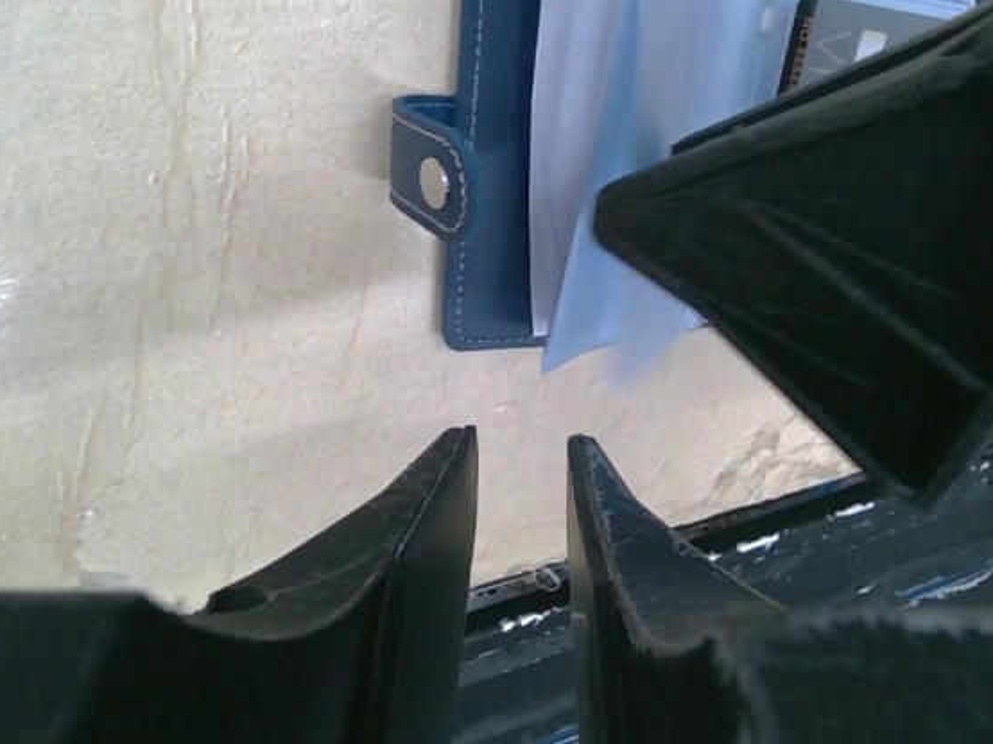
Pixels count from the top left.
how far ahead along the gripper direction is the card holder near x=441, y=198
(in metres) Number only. 0.040
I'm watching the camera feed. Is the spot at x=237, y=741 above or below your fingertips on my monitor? below
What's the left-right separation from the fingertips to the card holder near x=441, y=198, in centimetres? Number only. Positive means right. -1.6
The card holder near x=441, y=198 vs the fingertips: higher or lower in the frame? higher
